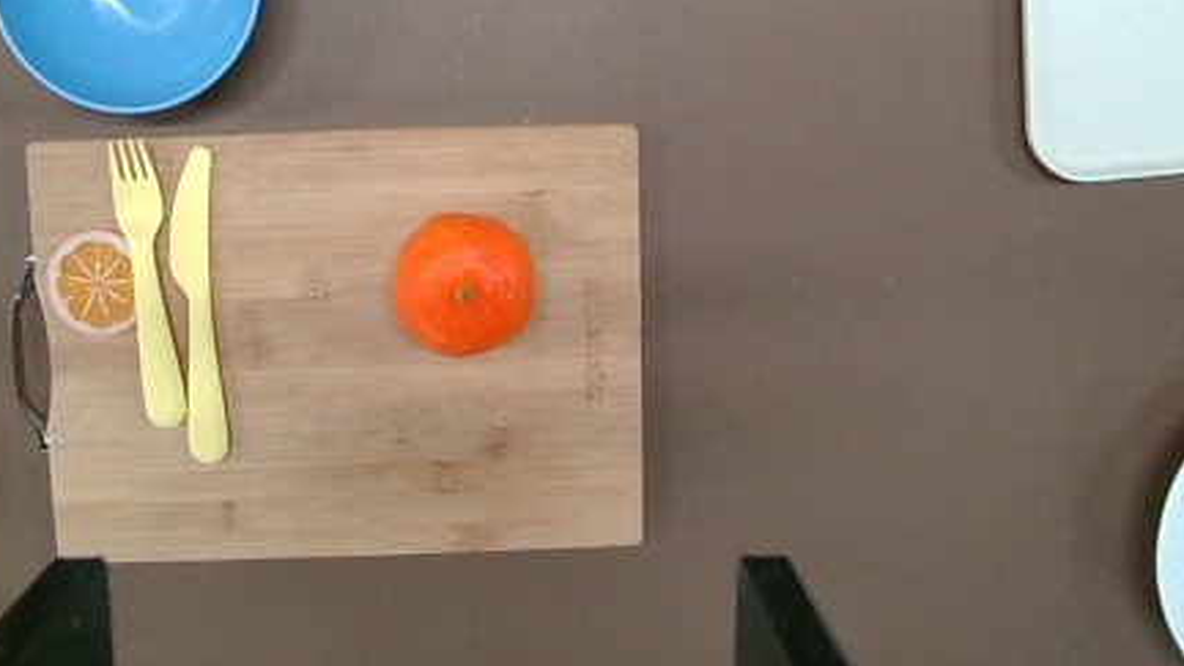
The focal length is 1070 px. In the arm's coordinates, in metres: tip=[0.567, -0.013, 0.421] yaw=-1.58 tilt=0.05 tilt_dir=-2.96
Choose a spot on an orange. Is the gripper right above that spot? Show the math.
Orange: at (464, 269)
Spot straight below the gripper: (468, 193)
Gap right in the image ≈ -0.002 m
Gap up in the image ≈ -0.029 m
Image right, in the arm's axes = (cos(yaw), sin(yaw)) = (cos(-1.58), sin(-1.58)) = (-0.009, -1.000)
Image up, in the arm's axes = (-sin(yaw), cos(yaw)) = (1.000, -0.009)
Move = gap right × image right + gap up × image up = -0.002 × (-0.009, -1.000) + (-0.029) × (1.000, -0.009) = (-0.029, 0.002) m
Target = tip + move = (0.567, -0.013) + (-0.029, 0.002) = (0.538, -0.011) m
Distance to move = √((-0.029)² + 0.002²) = 0.029 m
Lined up (within 0.02 m)? 0.029 ≥ 0.02, so no
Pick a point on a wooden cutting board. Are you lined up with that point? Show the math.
Wooden cutting board: at (379, 448)
Spot straight below the gripper: (468, 193)
Gap right in the image ≈ -0.053 m
Gap up in the image ≈ -0.140 m
Image right, in the arm's axes = (cos(yaw), sin(yaw)) = (cos(-1.58), sin(-1.58)) = (-0.009, -1.000)
Image up, in the arm's axes = (-sin(yaw), cos(yaw)) = (1.000, -0.009)
Move = gap right × image right + gap up × image up = -0.053 × (-0.009, -1.000) + (-0.140) × (1.000, -0.009) = (-0.140, 0.054) m
Target = tip + move = (0.567, -0.013) + (-0.140, 0.054) = (0.427, 0.041) m
Distance to move = √((-0.140)² + 0.054²) = 0.150 m
Lined up (within 0.02 m)? 0.150 ≥ 0.02, so no
